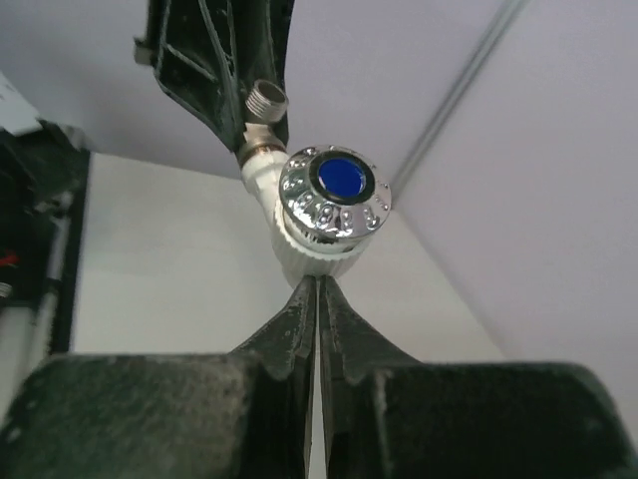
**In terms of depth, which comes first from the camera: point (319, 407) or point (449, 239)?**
point (319, 407)

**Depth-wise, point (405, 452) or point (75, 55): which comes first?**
point (405, 452)

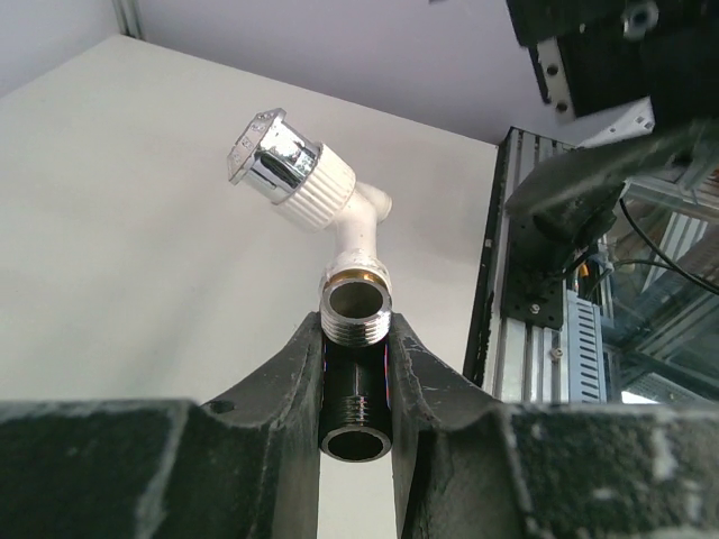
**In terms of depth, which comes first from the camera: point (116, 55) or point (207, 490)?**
point (207, 490)

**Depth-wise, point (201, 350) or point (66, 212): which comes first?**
point (201, 350)

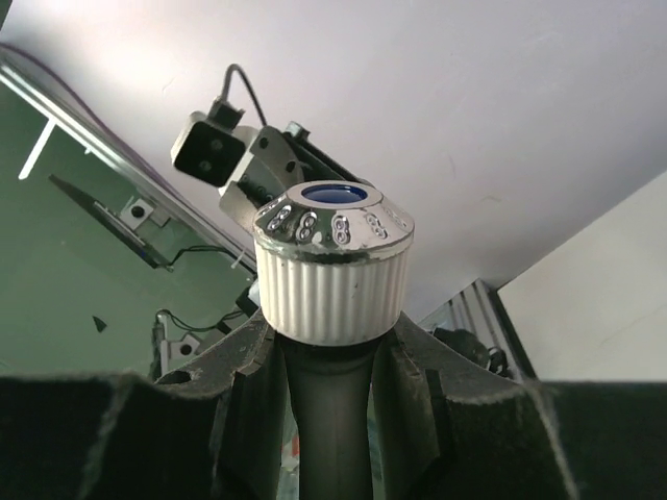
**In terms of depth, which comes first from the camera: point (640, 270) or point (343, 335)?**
point (343, 335)

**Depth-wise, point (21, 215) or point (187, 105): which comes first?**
point (187, 105)

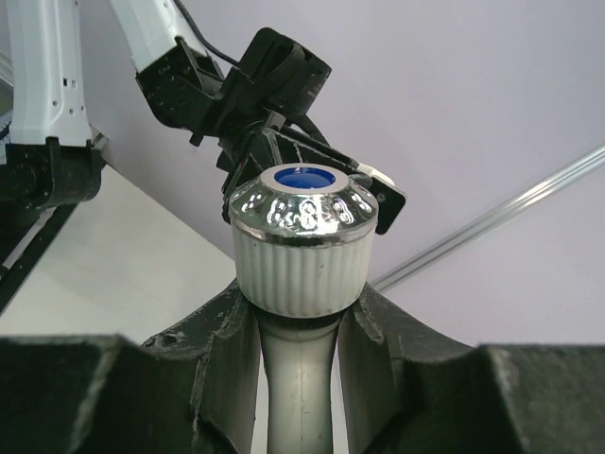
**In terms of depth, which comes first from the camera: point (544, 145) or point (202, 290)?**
point (202, 290)

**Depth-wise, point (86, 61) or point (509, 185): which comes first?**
point (86, 61)

